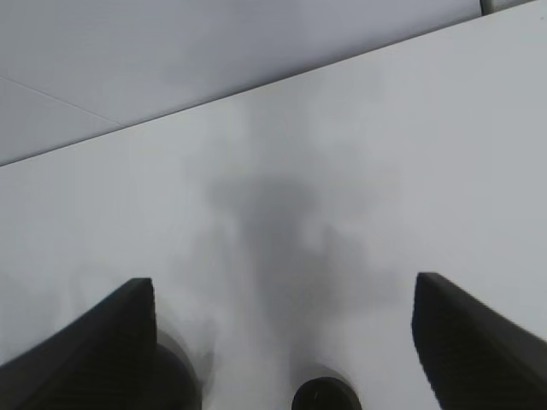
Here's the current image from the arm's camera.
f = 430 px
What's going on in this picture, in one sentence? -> A pale, slightly shiny surface stretches across the view, with dark gripper fingers and a couple of rounded dark shapes along the bottom edge.
Is it the spot at 433,49 or the point near 325,397 that's farther from the camera? Tell me briefly. -> It's the spot at 433,49.
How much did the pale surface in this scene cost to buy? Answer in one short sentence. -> The photo doesn't show what it cost, so I can't tell.
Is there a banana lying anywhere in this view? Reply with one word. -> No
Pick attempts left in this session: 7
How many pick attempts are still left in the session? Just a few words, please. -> 7 pick attempts
